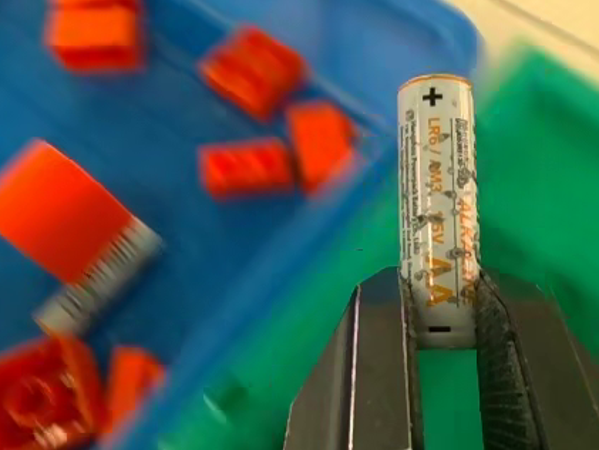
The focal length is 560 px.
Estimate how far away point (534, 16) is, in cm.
25.5
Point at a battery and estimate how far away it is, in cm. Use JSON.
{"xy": [437, 175], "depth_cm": 9.7}
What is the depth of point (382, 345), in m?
0.07
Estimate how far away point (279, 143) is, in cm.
20.7
